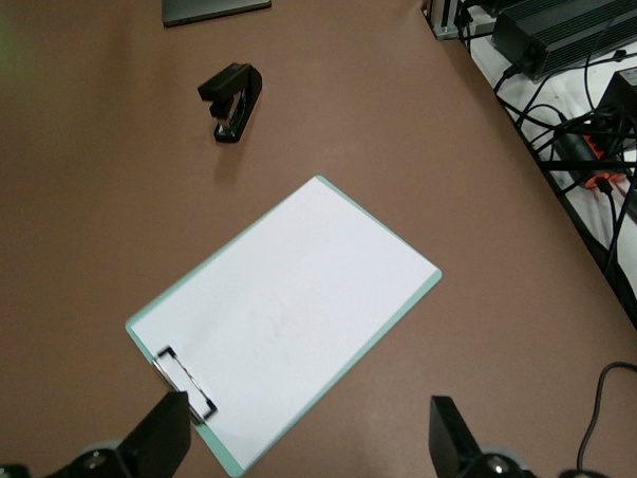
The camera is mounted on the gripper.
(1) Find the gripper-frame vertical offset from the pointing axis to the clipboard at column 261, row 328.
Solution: down: 5.5 cm
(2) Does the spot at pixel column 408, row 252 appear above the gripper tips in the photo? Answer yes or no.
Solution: yes
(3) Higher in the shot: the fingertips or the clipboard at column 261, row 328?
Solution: the clipboard at column 261, row 328
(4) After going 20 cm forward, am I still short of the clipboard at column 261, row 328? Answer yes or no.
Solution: yes
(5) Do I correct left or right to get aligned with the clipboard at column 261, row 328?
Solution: left
